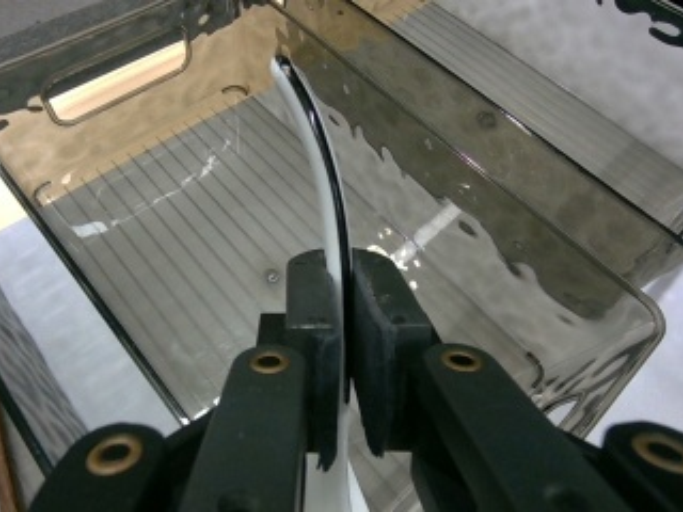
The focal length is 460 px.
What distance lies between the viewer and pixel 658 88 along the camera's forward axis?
30.9cm

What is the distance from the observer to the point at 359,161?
0.843 feet

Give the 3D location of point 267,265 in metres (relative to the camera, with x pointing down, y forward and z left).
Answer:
(0.005, 0.244, 0.040)

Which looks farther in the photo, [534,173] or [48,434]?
[534,173]

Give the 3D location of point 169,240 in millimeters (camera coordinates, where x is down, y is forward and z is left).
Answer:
(-9, 241, 92)

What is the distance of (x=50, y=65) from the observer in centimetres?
20.3

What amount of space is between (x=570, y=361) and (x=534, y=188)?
0.081 meters

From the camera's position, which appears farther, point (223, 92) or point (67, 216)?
point (223, 92)

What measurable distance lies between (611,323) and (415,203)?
0.330 ft

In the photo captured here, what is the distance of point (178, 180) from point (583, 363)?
8.76 inches

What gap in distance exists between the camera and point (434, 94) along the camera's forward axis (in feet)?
0.782

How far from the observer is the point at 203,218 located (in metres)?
0.251

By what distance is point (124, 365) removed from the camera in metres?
0.209

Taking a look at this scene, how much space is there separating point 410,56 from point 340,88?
0.126 feet

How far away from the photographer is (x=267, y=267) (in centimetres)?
24.4

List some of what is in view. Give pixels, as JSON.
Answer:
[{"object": "white spoon", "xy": [329, 229]}]

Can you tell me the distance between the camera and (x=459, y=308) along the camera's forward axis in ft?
0.821
